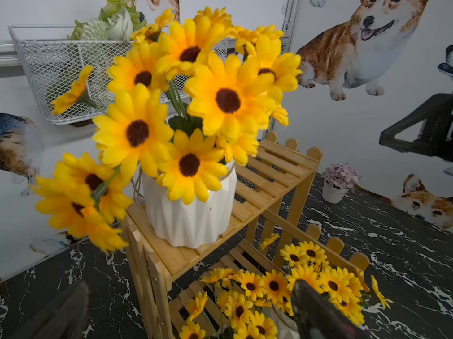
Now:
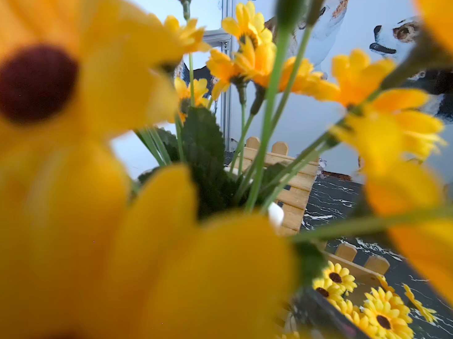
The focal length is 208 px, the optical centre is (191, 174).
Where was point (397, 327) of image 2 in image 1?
[343, 291]
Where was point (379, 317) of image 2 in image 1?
[330, 282]
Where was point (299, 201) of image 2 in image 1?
[287, 181]
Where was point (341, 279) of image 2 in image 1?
[315, 255]
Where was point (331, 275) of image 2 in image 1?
[309, 251]
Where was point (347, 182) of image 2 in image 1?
[384, 205]
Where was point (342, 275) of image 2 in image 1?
[318, 253]
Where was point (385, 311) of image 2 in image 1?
[338, 279]
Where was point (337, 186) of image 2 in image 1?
[370, 206]
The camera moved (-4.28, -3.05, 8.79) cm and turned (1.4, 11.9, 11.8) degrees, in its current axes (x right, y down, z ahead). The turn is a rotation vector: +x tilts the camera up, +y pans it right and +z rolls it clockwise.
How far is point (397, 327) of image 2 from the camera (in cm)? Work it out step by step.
Same point in image 1: (343, 291)
Lens distortion: small, but non-square pixels can throw off triangulation
Estimated depth ≈ 19.8 cm
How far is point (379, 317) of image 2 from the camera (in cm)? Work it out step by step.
Same point in image 1: (330, 282)
Lens distortion: small, but non-square pixels can throw off triangulation
Estimated depth ≈ 20.3 cm
